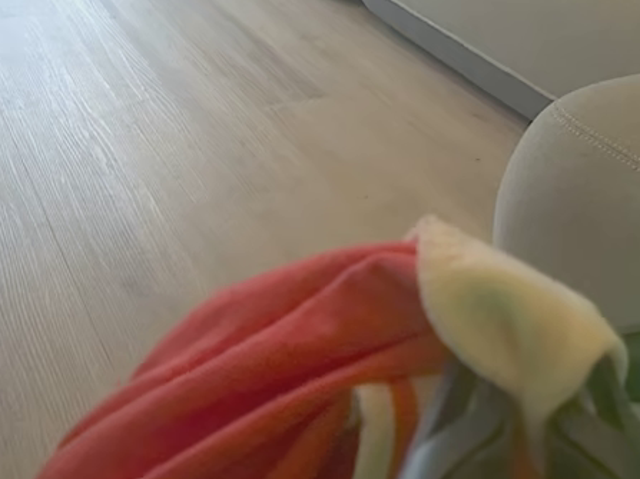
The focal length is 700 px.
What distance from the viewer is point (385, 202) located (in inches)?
45.44

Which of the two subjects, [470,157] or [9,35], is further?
[9,35]

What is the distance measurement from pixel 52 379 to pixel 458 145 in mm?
762

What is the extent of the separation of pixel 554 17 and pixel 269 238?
602 mm

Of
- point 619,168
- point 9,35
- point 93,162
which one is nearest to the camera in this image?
point 619,168

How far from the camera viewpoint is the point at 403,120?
1.392 m

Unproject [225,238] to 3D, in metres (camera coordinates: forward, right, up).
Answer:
(1.080, -0.126, 0.002)

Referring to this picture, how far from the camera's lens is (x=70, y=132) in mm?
1338

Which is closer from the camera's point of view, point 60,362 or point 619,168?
point 619,168

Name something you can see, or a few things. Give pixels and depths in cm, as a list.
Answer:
- seat [613,173]: 59.6 cm

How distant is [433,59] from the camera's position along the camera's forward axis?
1.664 metres

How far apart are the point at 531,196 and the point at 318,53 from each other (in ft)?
3.503

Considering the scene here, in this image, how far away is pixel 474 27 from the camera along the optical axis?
137.3cm

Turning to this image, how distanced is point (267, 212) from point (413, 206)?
0.217m

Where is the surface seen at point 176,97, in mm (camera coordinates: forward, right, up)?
(1450, -253, 265)

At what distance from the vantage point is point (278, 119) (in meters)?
1.391

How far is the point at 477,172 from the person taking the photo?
1233mm

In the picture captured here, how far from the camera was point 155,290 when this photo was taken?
0.988m
